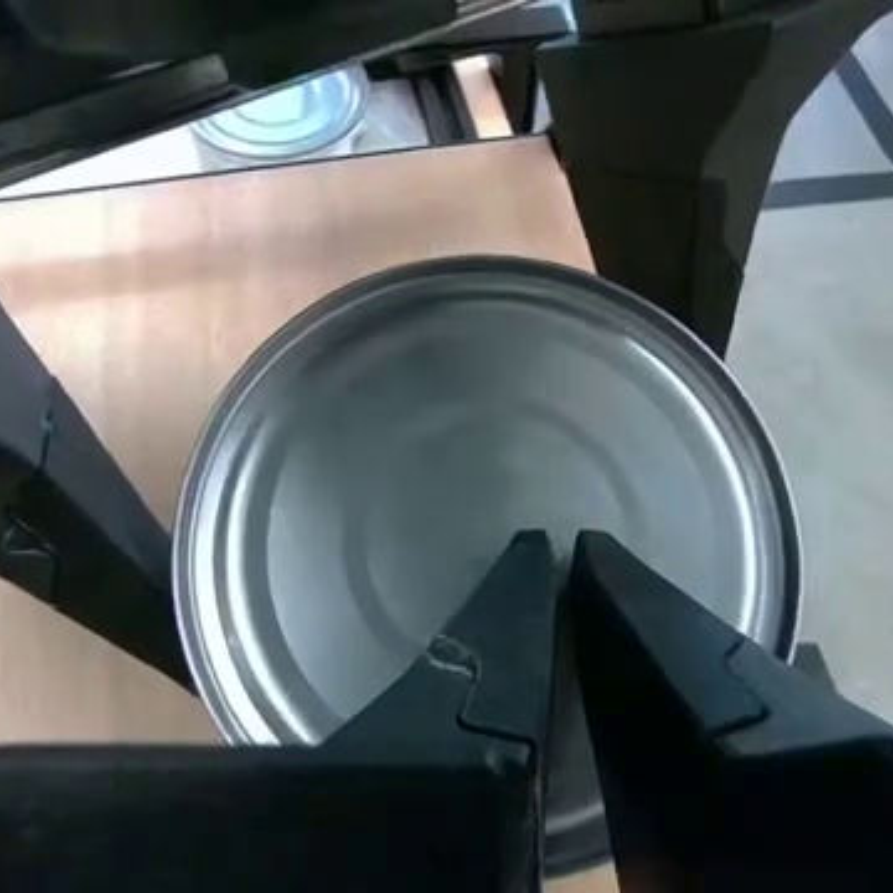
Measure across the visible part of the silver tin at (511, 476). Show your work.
Physical span ≈ 8.5 cm
Endpoints: (174, 536), (765, 432)
Span in the image = √((765 - 174)² + (536 - 432)²) = 600 px
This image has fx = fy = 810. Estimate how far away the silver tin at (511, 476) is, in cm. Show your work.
Depth = focal length × physical span / span in the image = 810 × 8.5 / 600 = 11.5 cm
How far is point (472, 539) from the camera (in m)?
0.11
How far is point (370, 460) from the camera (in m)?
0.11
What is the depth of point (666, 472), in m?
0.12
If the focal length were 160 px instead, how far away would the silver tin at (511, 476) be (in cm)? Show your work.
Depth = focal length × physical span / span in the image = 160 × 8.5 / 600 = 2.3 cm
